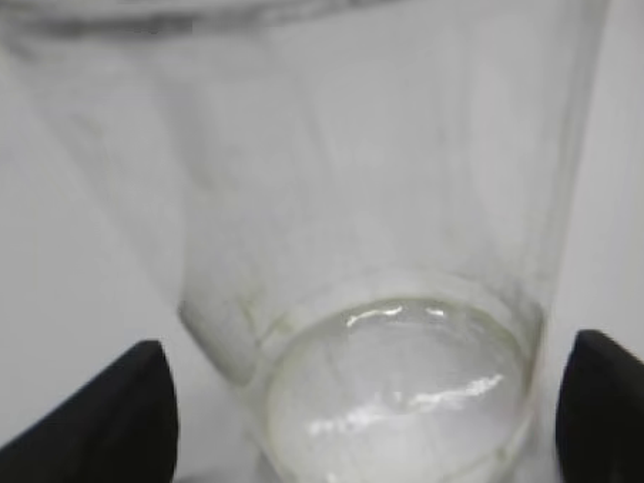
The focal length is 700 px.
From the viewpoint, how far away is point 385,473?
4.56 inches

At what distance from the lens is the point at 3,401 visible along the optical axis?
155 millimetres

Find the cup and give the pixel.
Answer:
(348, 220)

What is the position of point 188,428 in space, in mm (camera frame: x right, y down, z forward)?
(-25, 35, 134)

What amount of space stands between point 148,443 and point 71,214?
0.387 feet

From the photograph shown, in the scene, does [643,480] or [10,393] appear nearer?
[643,480]

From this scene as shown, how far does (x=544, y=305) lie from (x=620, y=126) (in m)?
0.073

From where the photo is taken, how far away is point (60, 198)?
21.8 cm

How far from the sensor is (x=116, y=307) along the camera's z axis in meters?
0.171

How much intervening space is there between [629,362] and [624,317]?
0.093ft

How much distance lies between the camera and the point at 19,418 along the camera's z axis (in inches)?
5.88

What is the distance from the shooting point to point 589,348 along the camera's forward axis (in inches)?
4.37

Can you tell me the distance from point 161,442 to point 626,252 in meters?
0.099

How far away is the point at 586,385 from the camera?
107 mm

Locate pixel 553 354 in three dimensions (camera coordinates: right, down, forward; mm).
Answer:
(44, 21, 129)

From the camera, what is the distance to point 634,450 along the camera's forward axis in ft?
0.303

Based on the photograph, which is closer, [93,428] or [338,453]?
[93,428]

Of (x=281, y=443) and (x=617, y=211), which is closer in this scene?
(x=281, y=443)
